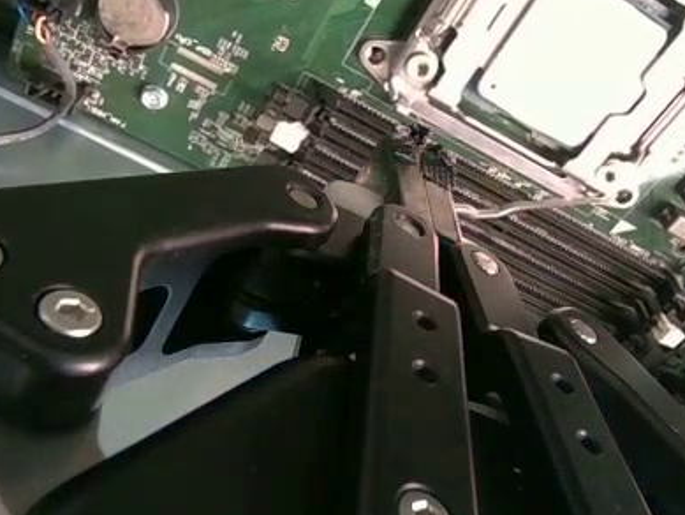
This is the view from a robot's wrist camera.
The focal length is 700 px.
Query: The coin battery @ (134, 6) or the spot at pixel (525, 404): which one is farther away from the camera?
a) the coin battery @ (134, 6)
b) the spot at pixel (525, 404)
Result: a
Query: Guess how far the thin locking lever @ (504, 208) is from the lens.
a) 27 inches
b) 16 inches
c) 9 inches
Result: c
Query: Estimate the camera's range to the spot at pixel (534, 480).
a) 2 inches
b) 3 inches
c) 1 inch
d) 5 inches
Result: b
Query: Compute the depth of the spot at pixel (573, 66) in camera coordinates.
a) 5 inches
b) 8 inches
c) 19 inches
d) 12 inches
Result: b
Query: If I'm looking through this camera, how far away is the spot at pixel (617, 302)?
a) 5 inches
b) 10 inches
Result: b
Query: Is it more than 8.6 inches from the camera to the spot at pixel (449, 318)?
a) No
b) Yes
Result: a
